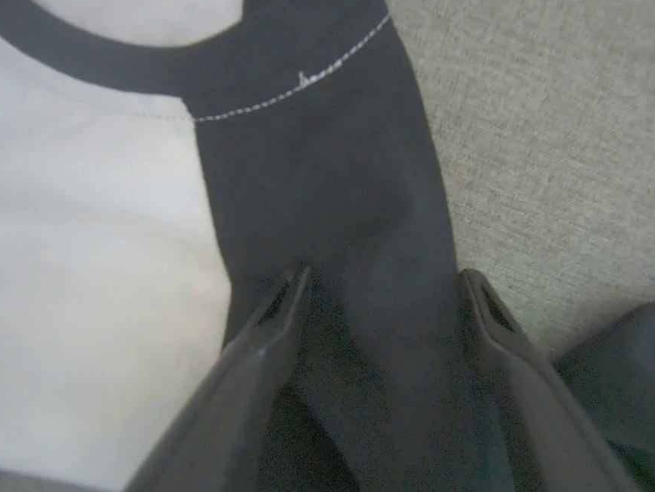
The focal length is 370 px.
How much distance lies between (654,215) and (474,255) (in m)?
0.053

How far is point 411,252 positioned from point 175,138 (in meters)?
0.071

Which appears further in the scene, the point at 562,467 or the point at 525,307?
the point at 525,307

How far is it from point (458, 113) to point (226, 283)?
0.078 meters

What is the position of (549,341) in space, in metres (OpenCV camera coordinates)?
(0.062, 0.027, 0.099)

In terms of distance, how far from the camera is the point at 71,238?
108mm

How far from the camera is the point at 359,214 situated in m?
0.099

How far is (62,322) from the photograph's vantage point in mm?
110

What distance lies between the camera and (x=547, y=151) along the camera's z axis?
0.095 m

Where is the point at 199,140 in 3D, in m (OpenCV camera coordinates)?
(-0.034, -0.028, 0.105)

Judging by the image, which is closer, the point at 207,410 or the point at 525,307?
the point at 207,410

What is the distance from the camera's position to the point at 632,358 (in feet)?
0.292

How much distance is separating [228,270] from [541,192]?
3.48 inches

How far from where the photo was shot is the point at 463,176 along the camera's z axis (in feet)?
0.317

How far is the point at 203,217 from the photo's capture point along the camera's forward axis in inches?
4.19

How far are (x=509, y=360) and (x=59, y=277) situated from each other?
11.7cm

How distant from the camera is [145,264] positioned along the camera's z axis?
10.8 cm

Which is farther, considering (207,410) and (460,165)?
(460,165)

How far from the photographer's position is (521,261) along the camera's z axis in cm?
9.7

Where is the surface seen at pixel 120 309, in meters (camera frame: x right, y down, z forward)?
(-0.057, 0.018, 0.108)

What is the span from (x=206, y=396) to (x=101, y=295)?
5.9cm
